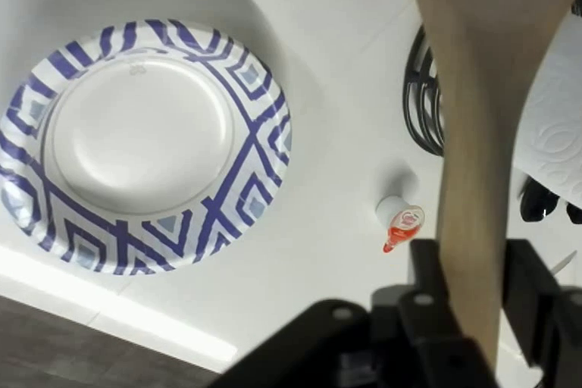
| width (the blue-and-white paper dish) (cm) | 14.7 |
